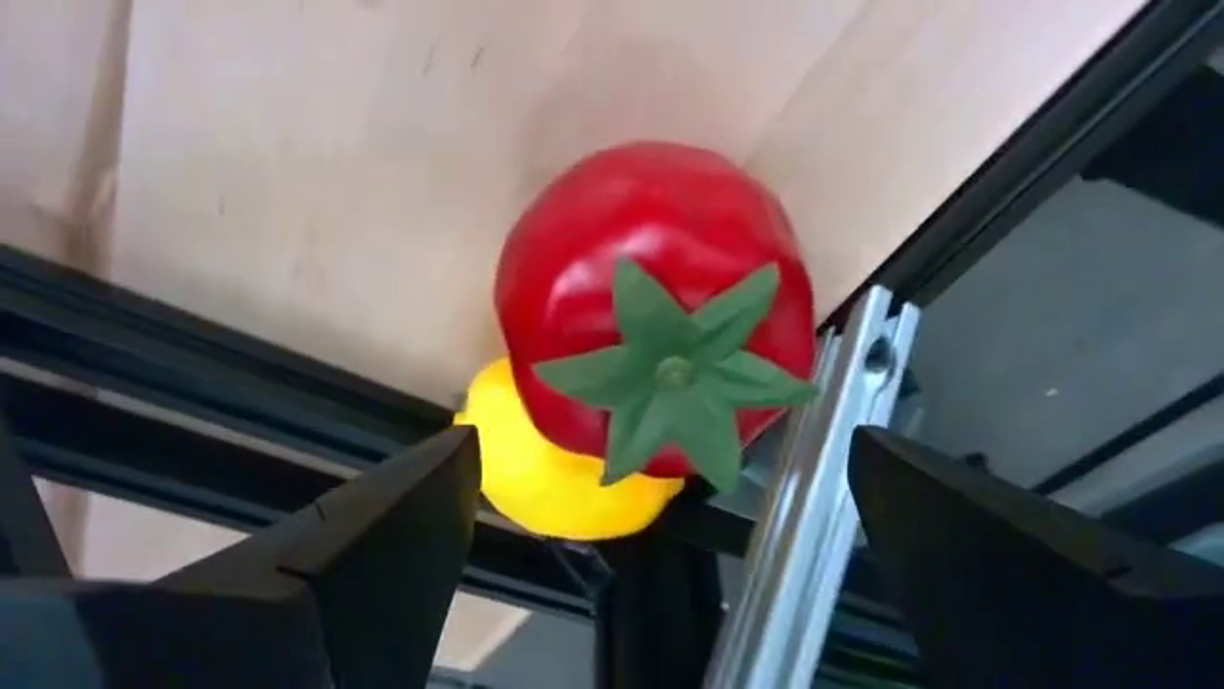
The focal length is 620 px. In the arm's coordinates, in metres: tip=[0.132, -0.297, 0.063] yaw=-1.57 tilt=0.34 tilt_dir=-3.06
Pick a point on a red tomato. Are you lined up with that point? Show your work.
Red tomato: pixel (651, 314)
Going straight down, the gripper lands at: (669, 426)
Gap right in the image ≈ -0.003 m
Gap up in the image ≈ 0.020 m
Image right, in the arm's axes = (cos(yaw), sin(yaw)) = (cos(-1.57), sin(-1.57)) = (0.001, -1.000)
Image up, in the arm's axes = (-sin(yaw), cos(yaw)) = (1.000, 0.001)
Move = gap right · image right + gap up · image up = -0.003 · (0.001, -1.000) + 0.020 · (1.000, 0.001) = (0.020, 0.003) m
New position = tip + move = (0.132, -0.297) + (0.020, 0.003) = (0.152, -0.294) m
Distance to move = √(0.020² + 0.003²) = 0.02022 m
Lined up (within 0.02 m)? 0.02022 ≥ 0.02, so no
